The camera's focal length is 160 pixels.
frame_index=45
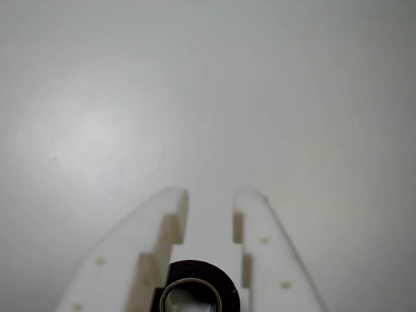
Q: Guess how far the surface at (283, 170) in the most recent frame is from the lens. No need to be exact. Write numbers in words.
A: two hundred forty-seven millimetres
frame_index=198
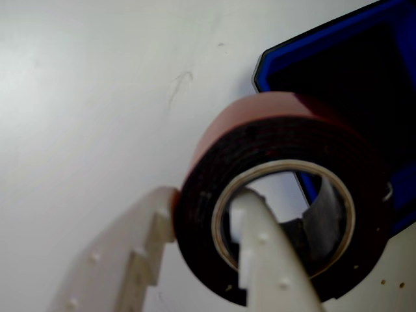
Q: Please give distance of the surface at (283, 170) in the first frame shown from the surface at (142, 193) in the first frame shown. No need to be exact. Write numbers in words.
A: two hundred sixteen millimetres
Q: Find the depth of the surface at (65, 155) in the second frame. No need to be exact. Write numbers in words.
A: one hundred eighty-seven millimetres
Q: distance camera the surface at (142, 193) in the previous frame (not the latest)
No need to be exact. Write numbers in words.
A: two hundred thirty-eight millimetres
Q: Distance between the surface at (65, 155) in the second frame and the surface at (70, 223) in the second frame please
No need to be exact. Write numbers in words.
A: eighty-six millimetres
